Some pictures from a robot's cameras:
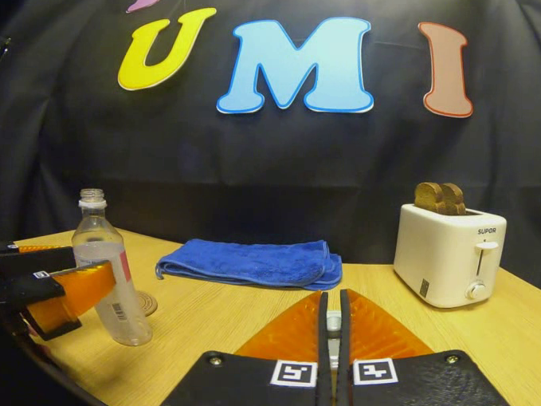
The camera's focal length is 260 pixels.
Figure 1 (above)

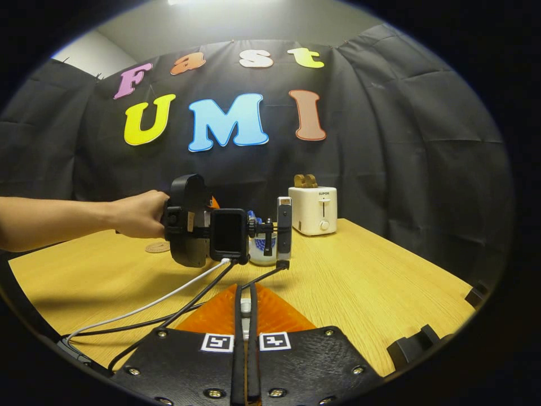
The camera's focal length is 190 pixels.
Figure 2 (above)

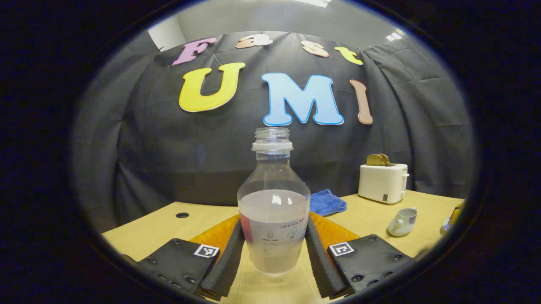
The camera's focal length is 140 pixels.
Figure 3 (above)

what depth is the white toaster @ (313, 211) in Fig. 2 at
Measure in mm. The camera is 534 millimeters from the white toaster @ (313, 211) in Fig. 2.
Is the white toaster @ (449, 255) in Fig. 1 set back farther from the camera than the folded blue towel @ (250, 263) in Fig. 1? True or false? False.
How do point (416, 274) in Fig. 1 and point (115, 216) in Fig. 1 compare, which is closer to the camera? Point (416, 274) in Fig. 1 is closer.
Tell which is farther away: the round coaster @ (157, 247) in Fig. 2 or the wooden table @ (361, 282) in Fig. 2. The farther one is the round coaster.
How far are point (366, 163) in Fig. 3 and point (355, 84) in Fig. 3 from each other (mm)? I get 537 millimeters.
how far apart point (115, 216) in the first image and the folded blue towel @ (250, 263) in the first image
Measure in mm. Around 472 millimeters, point to point.
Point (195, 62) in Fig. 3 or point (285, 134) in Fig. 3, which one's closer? Point (285, 134) in Fig. 3 is closer.
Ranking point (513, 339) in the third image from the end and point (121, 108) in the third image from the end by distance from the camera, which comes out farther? That would be point (121, 108) in the third image from the end.
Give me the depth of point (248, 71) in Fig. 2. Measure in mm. 677 millimeters.
